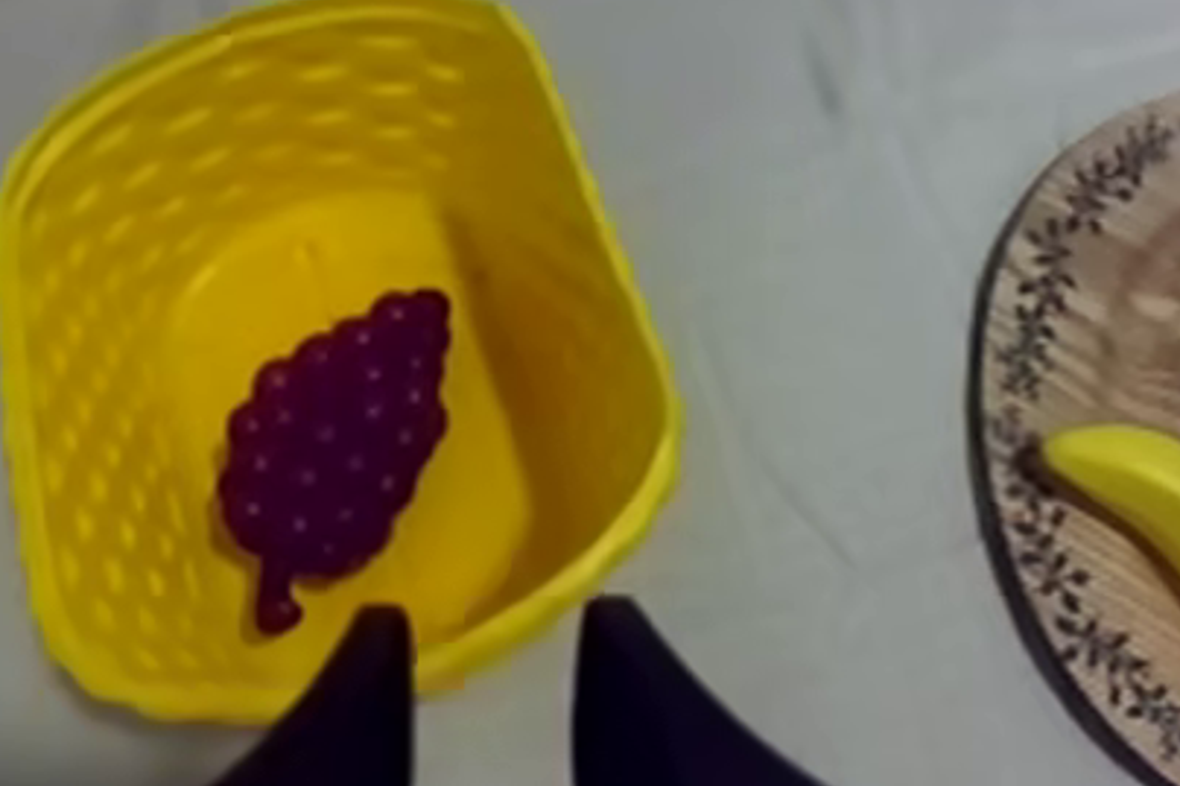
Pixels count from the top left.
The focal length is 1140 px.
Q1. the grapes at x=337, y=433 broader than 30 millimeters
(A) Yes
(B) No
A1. A

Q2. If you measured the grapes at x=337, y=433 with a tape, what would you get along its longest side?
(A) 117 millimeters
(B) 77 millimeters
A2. A

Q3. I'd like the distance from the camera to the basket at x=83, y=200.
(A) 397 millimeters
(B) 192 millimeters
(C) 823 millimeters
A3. A

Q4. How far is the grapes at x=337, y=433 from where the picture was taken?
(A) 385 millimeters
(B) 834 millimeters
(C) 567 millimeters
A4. A

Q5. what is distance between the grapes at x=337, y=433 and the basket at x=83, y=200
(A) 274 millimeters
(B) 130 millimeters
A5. B

